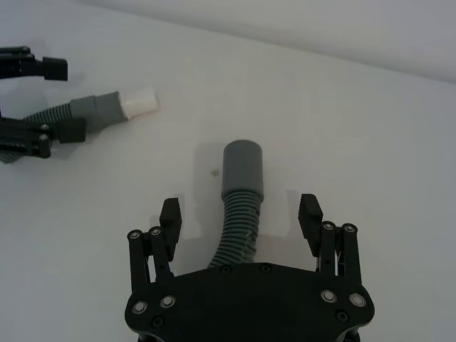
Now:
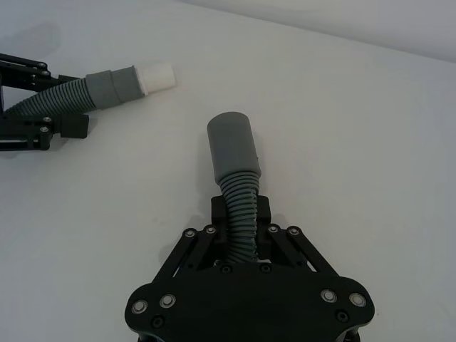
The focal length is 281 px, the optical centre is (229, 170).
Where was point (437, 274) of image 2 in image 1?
[389, 283]
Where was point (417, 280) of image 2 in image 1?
[372, 289]
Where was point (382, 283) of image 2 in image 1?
hidden
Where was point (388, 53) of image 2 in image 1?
[348, 89]
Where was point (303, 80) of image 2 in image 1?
[275, 114]
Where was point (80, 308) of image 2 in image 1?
[75, 326]
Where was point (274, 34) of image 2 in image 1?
[249, 73]
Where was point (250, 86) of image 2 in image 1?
[228, 121]
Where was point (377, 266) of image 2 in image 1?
hidden
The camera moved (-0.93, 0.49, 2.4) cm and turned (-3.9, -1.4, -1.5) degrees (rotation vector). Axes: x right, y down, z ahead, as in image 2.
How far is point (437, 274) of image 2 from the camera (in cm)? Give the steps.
Match in image 1: (389, 283)
Lens distortion: small
Without the rotation = (389, 283) rotated by (3.9, 1.4, 1.5) degrees = (391, 267)
Shift in x = 391 − 437 = -46 px
Pixels from centre = 391 − 229 = 162 px
Depth = (focal length × move right − pixels from centre × move ahead) / shift = (281 × (-0.93) − 162 × 2.4) / (-46) = (-261.33 − 388.8) / (-46) = -650.13 / (-46) = 14.1 cm
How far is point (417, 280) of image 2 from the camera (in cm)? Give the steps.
Match in image 1: (372, 289)
Lens distortion: small
Without the rotation = (372, 289) rotated by (3.9, 1.4, 1.5) degrees = (374, 272)
Shift in x = 374 − 417 = -43 px
Pixels from centre = 374 − 229 = 145 px
Depth = (focal length × move right − pixels from centre × move ahead) / shift = (281 × (-0.93) − 145 × 2.4) / (-43) = (-261.33 − 348) / (-43) = -609.33 / (-43) = 14.2 cm
